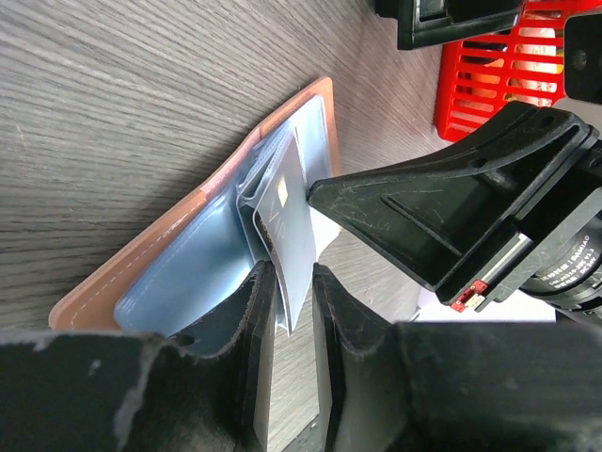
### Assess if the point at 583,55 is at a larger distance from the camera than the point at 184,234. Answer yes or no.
yes

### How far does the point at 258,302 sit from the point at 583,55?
0.200 m

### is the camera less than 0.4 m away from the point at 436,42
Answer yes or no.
yes

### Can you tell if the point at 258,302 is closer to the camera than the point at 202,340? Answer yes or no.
no

